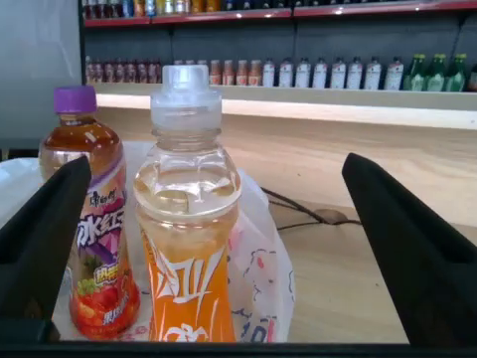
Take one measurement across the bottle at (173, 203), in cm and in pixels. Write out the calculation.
True size ≈ 5.5 cm
Endpoints: (137, 203), (237, 203)
Size in the image = 237 - 137 = 100 px
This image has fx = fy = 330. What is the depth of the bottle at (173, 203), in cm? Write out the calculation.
Distance from the camera = focal length · true size / size in the image = 330 · 5.5 / 100 = 18.1 cm
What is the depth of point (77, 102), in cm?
23.4
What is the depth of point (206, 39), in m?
1.866
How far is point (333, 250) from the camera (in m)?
0.416
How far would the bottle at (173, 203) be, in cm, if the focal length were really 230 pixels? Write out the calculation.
Distance from the camera = focal length · true size / size in the image = 230 · 5.5 / 100 = 12.7 cm
